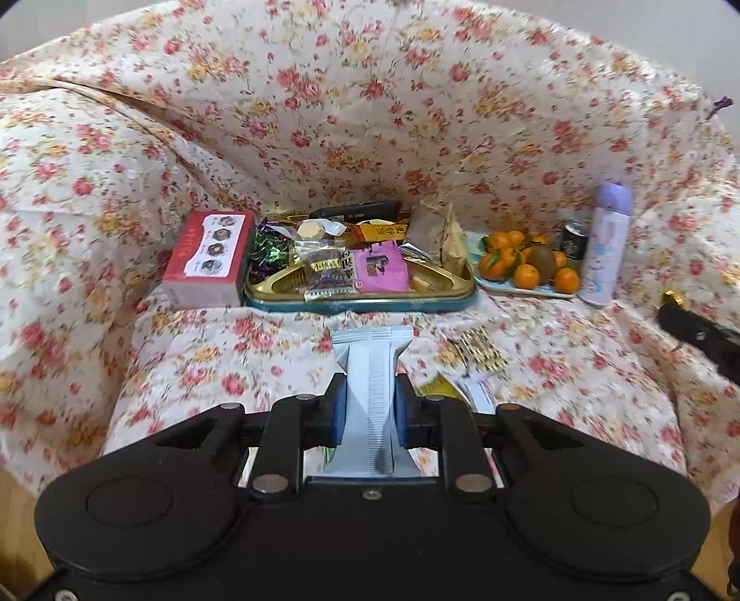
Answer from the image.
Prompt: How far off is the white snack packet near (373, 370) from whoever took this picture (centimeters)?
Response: 14.8 cm

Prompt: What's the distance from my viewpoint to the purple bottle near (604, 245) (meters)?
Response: 0.441 m

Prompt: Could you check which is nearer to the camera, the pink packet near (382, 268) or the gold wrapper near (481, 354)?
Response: The gold wrapper

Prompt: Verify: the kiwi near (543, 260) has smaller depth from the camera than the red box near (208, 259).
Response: Nope

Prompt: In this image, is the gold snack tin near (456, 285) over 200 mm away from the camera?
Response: Yep

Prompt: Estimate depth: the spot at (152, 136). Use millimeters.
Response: 364 mm

